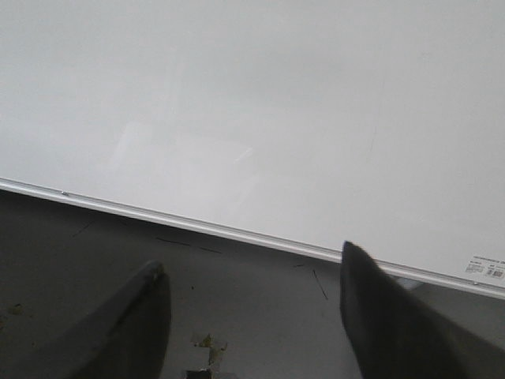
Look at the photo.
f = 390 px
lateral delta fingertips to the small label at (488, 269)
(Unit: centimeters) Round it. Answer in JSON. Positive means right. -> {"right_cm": 27}
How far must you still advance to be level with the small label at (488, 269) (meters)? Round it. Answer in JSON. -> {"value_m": 0.29}
